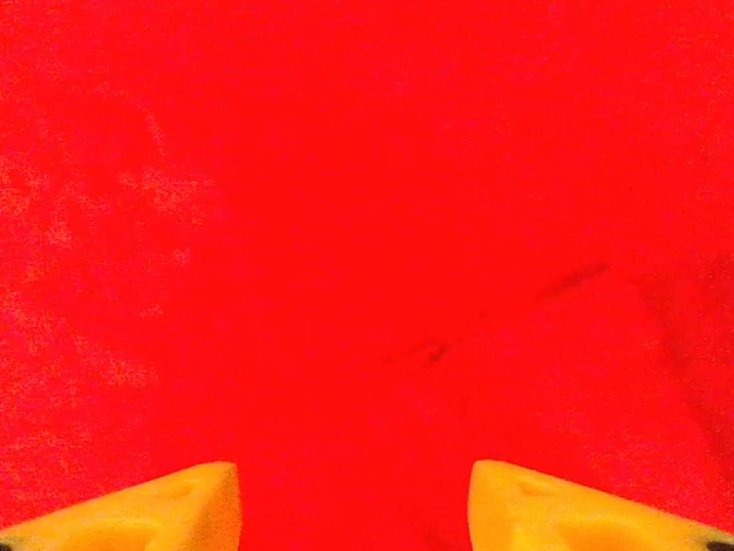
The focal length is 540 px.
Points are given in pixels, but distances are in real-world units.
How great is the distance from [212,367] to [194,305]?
20 millimetres

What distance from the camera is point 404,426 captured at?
0.145 metres

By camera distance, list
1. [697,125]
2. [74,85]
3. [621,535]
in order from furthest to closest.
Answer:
[74,85] > [697,125] > [621,535]

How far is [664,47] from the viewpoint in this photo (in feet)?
0.401

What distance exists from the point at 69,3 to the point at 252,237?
3.90 inches

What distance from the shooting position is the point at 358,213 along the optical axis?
147 mm

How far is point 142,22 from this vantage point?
0.531 feet

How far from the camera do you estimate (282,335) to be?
0.511 ft

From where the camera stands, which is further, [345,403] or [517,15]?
[345,403]

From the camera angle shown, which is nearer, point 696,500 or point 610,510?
point 610,510

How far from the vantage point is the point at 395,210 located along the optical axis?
14.4 cm

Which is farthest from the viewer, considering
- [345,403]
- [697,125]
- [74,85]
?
[74,85]

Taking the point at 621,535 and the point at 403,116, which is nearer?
the point at 621,535

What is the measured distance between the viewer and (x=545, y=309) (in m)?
0.134

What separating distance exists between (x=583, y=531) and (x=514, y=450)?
68mm

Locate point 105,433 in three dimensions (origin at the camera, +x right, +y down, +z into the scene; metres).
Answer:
(-0.089, 0.053, 0.178)

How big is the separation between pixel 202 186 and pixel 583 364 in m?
0.116

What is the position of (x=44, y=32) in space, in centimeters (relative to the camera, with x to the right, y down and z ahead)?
(-10.6, -8.0, 17.3)

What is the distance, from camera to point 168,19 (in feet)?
0.522

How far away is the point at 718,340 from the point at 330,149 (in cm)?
10.5

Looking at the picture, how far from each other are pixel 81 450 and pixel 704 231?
0.648 feet

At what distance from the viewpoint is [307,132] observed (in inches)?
5.87

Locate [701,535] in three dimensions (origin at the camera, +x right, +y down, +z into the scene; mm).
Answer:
(41, 32, 65)
